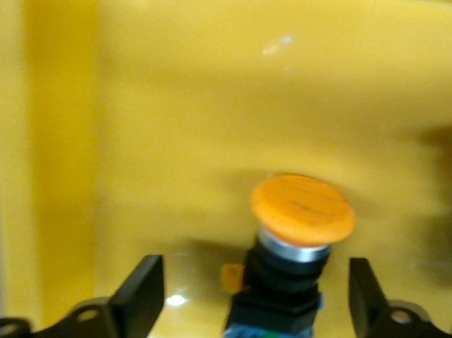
Q: Lateral shift needed to align the end effector with the yellow tray at (186, 46)? [meters]
A: 0.027 to the left
Q: Before approaching the yellow-orange cap at (301, 210), how far must I move horizontally and vertically to be lined up? [meters]
A: 0.017 to the right, then 0.032 up
